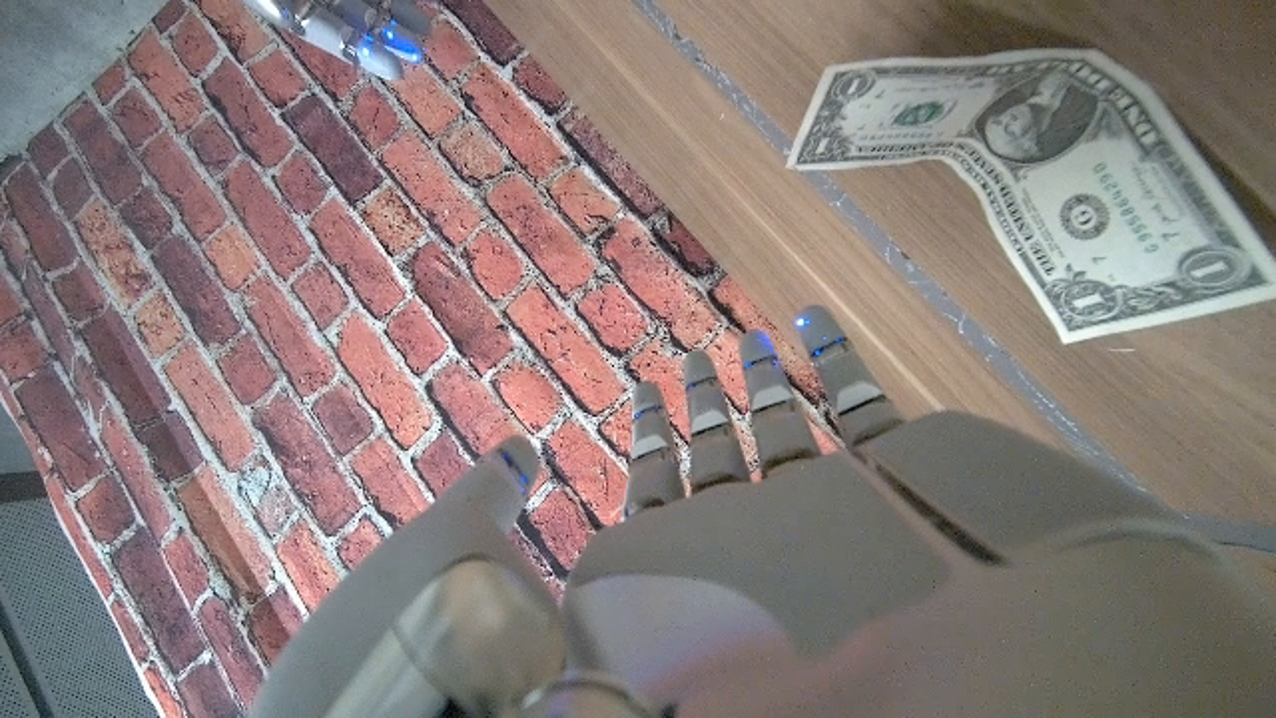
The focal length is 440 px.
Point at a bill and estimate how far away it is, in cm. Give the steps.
Location: (1037, 170)
Endpoints: (1007, 251), (1123, 68)
Size in the image = sqrt((1123 - 1007)^2 + (251 - 68)^2) = 217 px
True size: about 7.4 cm
Depth = focal length * true size / size in the image = 440 * 7.4 / 217 = 15.0 cm
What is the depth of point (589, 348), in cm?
53.6
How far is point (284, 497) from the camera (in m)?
0.557
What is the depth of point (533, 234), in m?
0.563
